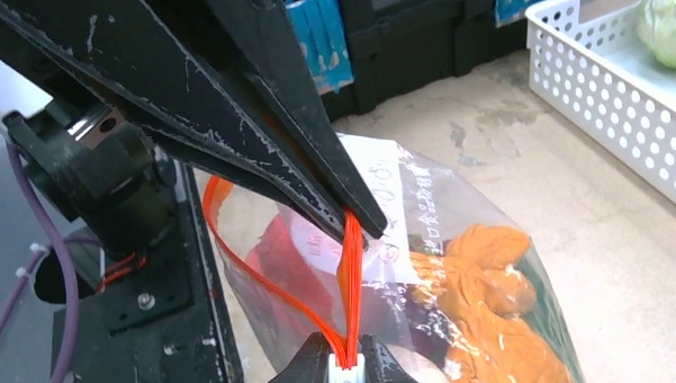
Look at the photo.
Please compare pixel (382, 278) and pixel (493, 266) and say which is nearer to the camera.
[1] pixel (382, 278)
[2] pixel (493, 266)
[1]

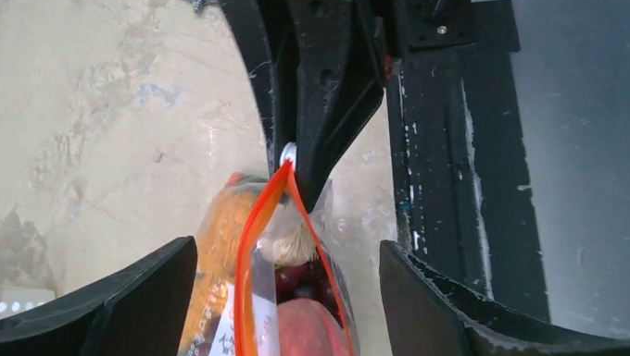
Please compare pixel (396, 27) and pixel (44, 64) and say which is nearer to the camera.
[1] pixel (396, 27)
[2] pixel (44, 64)
[1]

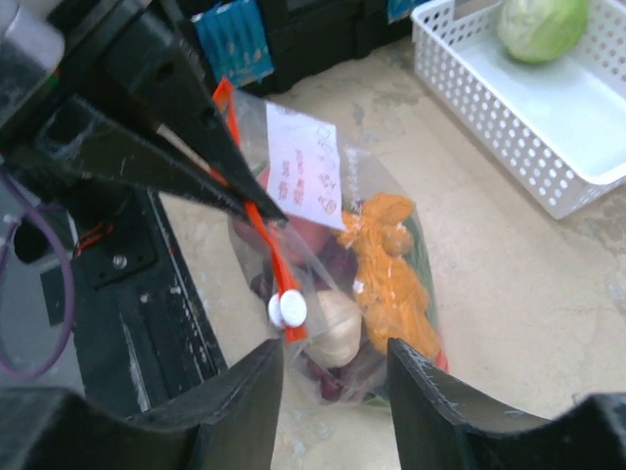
Please compare pixel (128, 117) and pixel (503, 104) and say which is nearer to the camera.
[1] pixel (503, 104)
[2] pixel (128, 117)
[2]

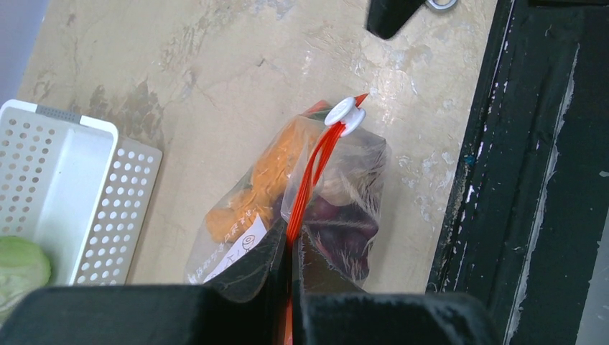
Please compare pixel (199, 167) and pixel (100, 73) and say which is nearer to the camera.
[1] pixel (100, 73)
[2] pixel (199, 167)
[2]

